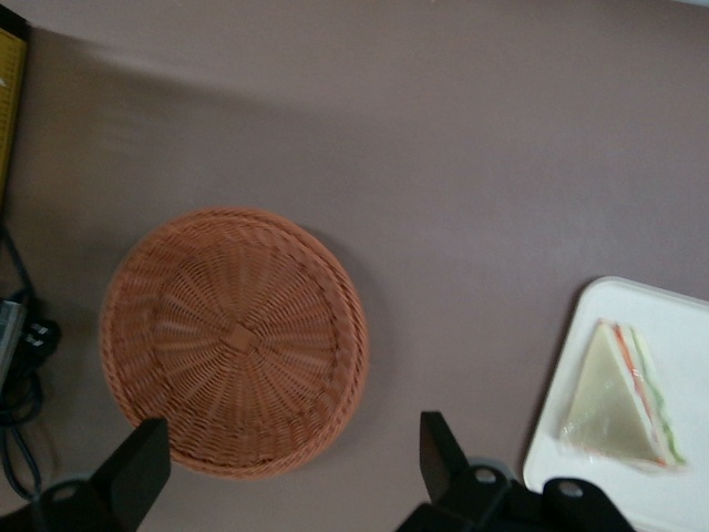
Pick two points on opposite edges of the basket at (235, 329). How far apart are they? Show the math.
Actual size: about 29.1 cm
Edge pixels: (132, 252), (341, 432)
Size in the image = sqrt((341 - 132)^2 + (432 - 252)^2) = 276 px
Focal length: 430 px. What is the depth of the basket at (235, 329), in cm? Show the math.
Depth = focal length * actual size / size in the image = 430 * 29.1 / 276 = 45.3 cm
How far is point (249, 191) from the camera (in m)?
0.494
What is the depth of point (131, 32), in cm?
49.3
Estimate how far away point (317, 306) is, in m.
0.482
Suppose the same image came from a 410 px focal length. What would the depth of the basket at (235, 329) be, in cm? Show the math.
Depth = focal length * actual size / size in the image = 410 * 29.1 / 276 = 43.2 cm
